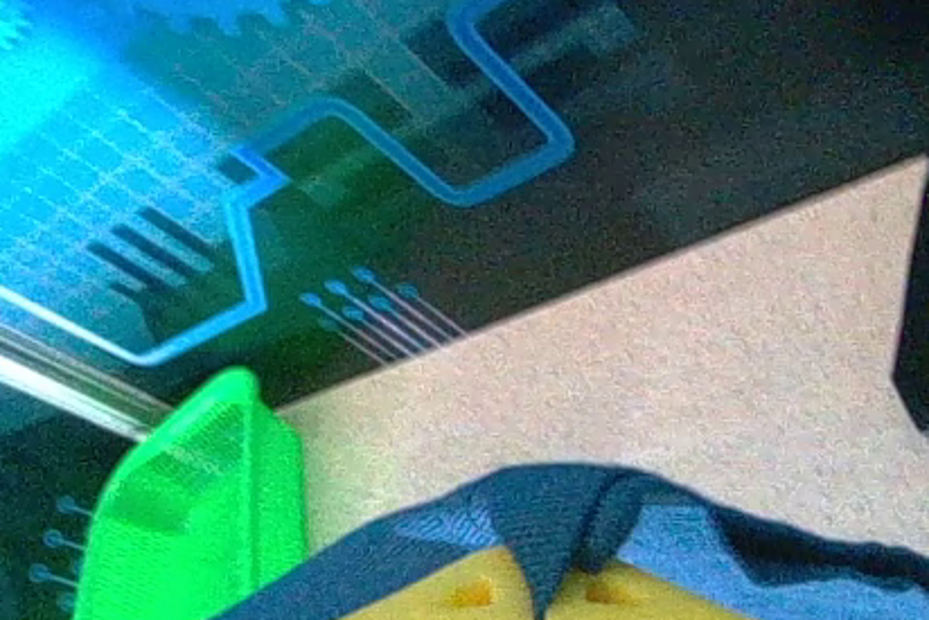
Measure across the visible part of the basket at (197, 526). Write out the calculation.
True size ≈ 27.1 cm
Edges: (77, 589), (298, 442)
Size in the image = √((298 − 77)² + (589 − 442)²) = 265 px
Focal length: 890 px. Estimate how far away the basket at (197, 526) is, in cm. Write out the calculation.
Depth = focal length × true size / size in the image = 890 × 27.1 / 265 = 91.0 cm
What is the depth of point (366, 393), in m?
0.92
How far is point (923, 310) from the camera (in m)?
0.49
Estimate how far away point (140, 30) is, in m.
0.60
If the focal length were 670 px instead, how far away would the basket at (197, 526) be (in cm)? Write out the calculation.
Depth = focal length × true size / size in the image = 670 × 27.1 / 265 = 68.5 cm
